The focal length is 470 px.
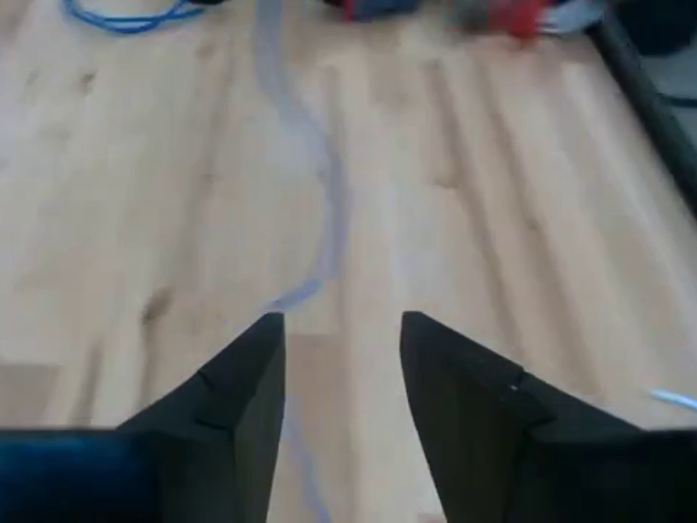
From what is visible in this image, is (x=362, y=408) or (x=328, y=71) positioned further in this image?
(x=328, y=71)

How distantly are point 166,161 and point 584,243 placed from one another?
35.3cm

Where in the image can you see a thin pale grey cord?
(336, 218)

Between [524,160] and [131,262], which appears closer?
[131,262]

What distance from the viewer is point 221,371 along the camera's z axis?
0.072 m

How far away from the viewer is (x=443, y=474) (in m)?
0.085

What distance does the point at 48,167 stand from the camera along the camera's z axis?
0.360 m

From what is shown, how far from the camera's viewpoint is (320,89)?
1.503ft

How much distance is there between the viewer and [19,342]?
0.284 metres

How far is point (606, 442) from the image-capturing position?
0.054 meters

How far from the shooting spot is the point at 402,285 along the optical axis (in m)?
0.353

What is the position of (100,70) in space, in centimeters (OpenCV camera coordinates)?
(-24.1, -18.6, 43.0)

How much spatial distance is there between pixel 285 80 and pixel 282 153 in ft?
0.327

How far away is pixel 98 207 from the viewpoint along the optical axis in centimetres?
34.7

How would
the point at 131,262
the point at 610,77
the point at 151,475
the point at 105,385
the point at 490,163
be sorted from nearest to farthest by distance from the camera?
the point at 151,475 → the point at 105,385 → the point at 131,262 → the point at 490,163 → the point at 610,77

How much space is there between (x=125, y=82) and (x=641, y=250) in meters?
0.481

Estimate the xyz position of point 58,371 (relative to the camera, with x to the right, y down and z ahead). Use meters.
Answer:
(-0.184, 0.070, 0.279)

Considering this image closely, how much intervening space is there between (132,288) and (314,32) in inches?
13.76
